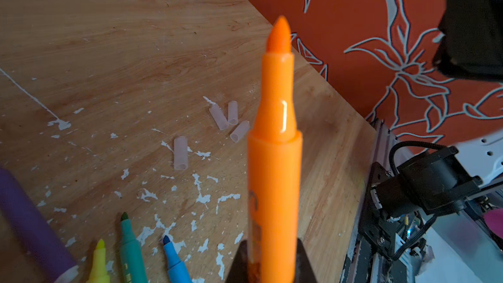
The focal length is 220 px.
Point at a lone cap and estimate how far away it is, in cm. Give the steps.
Position in the image: (180, 153)
Endpoints: (181, 136), (181, 170)
Apparent span = 170 - 136 = 34 px
Actual span: about 4.0 cm
Distance = focal length * actual span / apparent span = 220 * 4.0 / 34 = 25.9 cm
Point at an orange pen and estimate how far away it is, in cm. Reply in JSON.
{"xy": [275, 158], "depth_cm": 6.0}
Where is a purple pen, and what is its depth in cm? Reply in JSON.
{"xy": [23, 216], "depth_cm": 16.3}
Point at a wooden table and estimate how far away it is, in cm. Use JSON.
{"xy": [84, 24], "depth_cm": 29.7}
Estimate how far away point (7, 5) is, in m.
0.26
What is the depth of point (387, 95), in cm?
62.9
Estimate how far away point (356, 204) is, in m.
0.39
